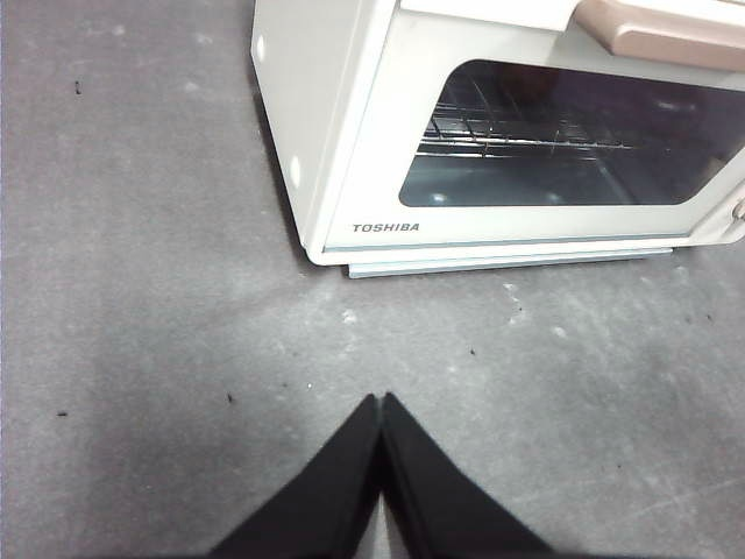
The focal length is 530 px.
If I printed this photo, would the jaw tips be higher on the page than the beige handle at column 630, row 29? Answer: no
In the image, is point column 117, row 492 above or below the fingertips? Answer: below
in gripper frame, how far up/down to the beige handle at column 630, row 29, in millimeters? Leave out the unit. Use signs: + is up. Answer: 89
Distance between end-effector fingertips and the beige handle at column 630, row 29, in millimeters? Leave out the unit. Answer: 167
